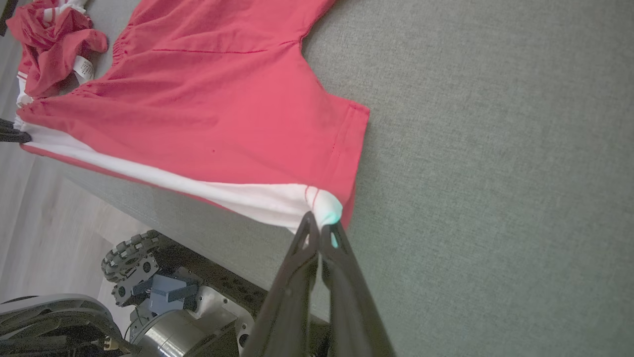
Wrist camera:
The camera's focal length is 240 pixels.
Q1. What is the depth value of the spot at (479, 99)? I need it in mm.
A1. 189

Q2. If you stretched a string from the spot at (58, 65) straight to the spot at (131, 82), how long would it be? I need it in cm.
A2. 21.2

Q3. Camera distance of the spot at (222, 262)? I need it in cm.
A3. 27.2

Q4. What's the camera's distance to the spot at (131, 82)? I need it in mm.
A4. 239

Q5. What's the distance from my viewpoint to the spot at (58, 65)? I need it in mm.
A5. 323

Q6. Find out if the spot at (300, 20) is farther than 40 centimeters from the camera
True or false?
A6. False

